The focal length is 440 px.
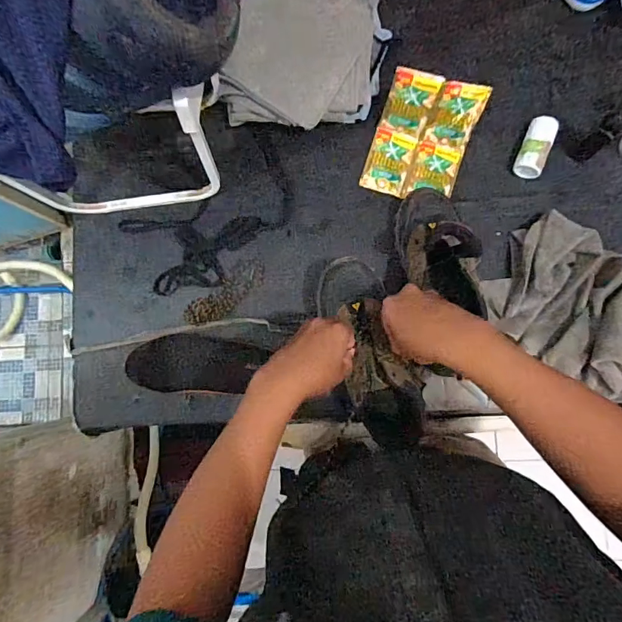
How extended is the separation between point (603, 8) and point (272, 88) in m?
0.536

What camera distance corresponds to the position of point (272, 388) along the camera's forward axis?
0.472 metres

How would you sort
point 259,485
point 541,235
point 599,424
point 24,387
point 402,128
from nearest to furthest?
1. point 599,424
2. point 259,485
3. point 541,235
4. point 402,128
5. point 24,387

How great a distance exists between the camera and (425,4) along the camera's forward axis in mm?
760

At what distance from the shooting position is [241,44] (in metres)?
0.650

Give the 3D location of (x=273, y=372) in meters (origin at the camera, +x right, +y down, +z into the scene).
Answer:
(-0.041, 0.067, 0.483)

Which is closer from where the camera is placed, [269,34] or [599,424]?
[599,424]

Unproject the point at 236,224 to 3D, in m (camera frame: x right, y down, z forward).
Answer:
(-0.122, -0.141, 0.726)

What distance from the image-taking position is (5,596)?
918 millimetres

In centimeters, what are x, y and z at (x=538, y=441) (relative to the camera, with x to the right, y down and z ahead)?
(21.3, 12.2, 41.5)

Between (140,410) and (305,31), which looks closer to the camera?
(305,31)

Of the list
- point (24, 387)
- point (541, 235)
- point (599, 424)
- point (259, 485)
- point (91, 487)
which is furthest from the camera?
point (24, 387)

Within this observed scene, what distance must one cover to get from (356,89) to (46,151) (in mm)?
442

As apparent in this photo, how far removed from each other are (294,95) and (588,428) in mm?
575

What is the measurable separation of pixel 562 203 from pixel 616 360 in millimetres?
267

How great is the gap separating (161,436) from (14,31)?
1233 millimetres

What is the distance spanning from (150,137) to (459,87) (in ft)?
1.569

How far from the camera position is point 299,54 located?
0.659 meters

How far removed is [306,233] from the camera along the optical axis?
728 mm

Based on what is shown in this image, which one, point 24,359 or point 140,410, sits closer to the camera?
point 140,410

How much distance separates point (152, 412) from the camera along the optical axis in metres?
0.730

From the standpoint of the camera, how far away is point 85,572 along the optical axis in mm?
1182

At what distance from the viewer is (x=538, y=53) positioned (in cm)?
75.4
